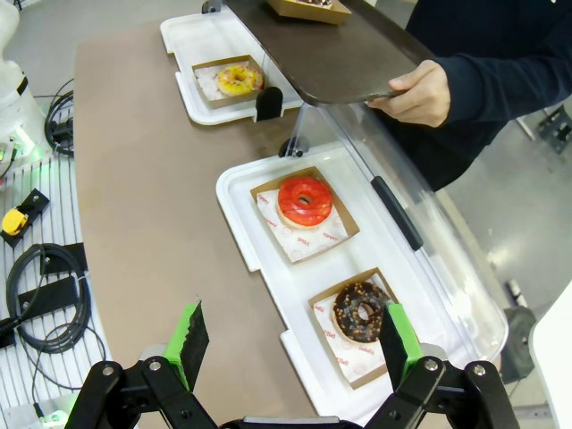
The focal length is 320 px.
- I'd like to know the distance between pixel <103, 138> and pixel <214, 370>.
A: 23.4 cm
B: 47.9 cm
C: 98.2 cm
- B
- In terms of distance from the camera, does pixel <103, 138> exceed pixel <525, 269>?
A: Yes
B: No
- B
- Which has more distance from the camera: pixel <98, 349> or pixel <214, 370>?
A: pixel <98, 349>
B: pixel <214, 370>
- A
- Please tell me the depth of pixel <548, 226> as seen from the camera.
A: 119.5 cm
B: 186.1 cm
- B
- Taking 20 cm as the threshold, is pixel <459, 271> beyond it from the camera?
A: Yes
B: No
- A
- If I'm looking through this camera, how far away is pixel <206, 33>?
A: 74.7 cm
B: 36.2 cm
C: 154.0 cm
- A
